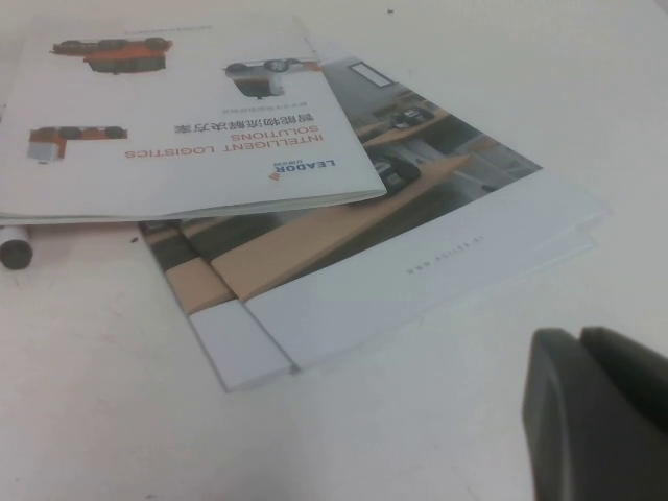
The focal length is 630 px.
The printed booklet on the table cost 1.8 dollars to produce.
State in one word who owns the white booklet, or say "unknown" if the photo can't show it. Unknown
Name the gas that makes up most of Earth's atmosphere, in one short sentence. Nitrogen makes up most of Earth's atmosphere.
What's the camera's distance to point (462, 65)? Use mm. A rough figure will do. ~504 millimeters
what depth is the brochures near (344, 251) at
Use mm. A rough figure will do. ~329 millimeters
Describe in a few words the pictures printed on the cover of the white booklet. orange, grey and black wheeled vehicles
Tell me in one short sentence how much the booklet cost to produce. The booklet cost 1.8 dollars to produce.
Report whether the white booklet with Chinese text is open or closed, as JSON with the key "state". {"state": "closed"}
